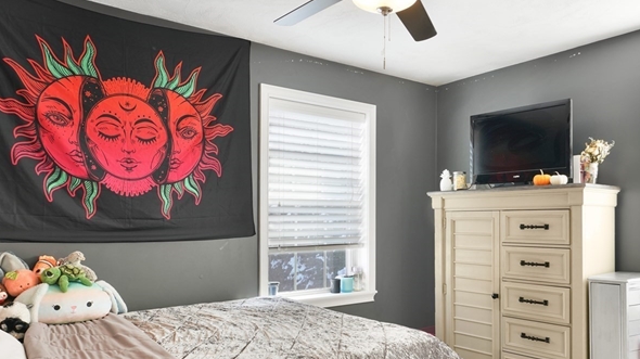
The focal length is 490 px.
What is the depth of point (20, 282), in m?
2.140
